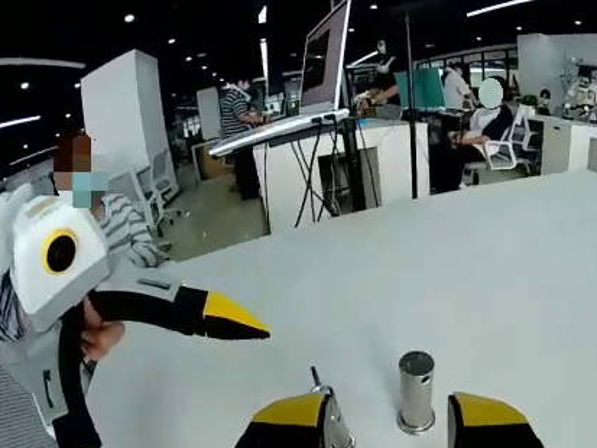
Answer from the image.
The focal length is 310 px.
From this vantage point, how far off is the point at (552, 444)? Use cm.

10.5 centimetres.

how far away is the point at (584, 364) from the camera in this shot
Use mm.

144 millimetres.

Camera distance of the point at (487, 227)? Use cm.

39.7 centimetres.

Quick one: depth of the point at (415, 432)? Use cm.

15.7 centimetres.

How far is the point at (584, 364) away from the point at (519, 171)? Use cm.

351.2 centimetres.

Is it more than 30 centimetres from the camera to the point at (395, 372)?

Nope.

